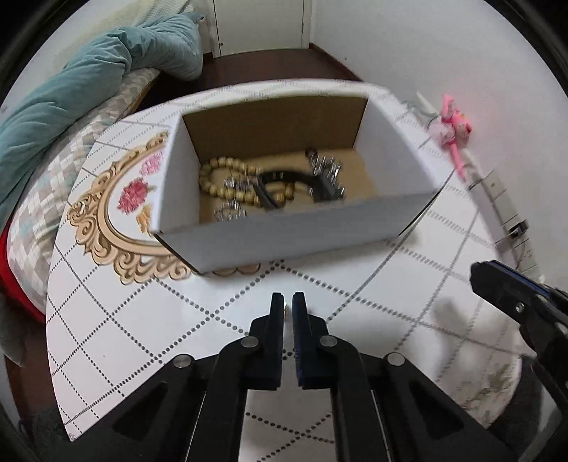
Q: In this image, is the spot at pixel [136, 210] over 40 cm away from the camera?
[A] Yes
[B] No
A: [B]
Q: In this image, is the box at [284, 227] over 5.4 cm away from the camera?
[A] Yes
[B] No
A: [A]
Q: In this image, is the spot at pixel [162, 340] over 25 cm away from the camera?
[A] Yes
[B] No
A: [B]
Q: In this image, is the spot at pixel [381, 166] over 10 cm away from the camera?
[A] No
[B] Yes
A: [B]
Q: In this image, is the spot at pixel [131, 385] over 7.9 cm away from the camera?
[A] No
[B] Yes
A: [B]
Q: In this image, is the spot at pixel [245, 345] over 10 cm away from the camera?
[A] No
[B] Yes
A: [A]
